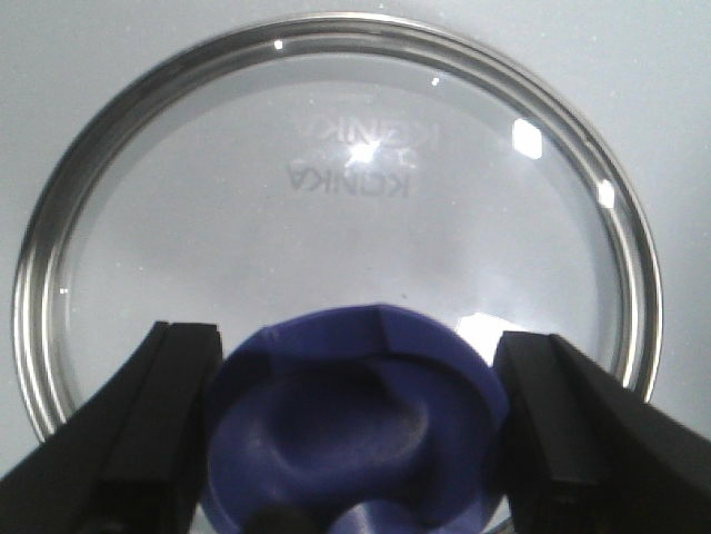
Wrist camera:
> Is the point at (319, 33) nearer than 0.07 m to the camera or not?
nope
> If I'm looking through this camera, how far away is the point at (453, 296)?
0.158 m
> Depth of the point at (20, 336) from the viewer?
0.151 m
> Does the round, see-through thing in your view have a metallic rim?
Yes, a shiny silver rim runs around its edge.
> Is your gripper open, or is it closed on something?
It looks closed on a dark blue, rounded object between its two black fingers.
> distance camera the spot located at (357, 416)
0.098 m
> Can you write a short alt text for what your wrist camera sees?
Two black gripper fingers on either side of a dark blue rounded object, in front of a clear round lid with a shiny metal rim.
